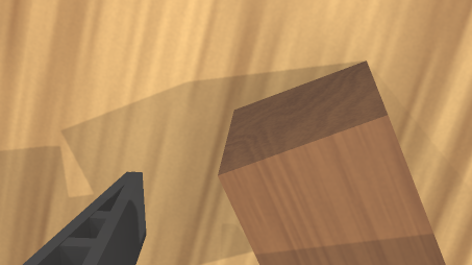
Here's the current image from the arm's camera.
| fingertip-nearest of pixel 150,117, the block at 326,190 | The block at 326,190. |
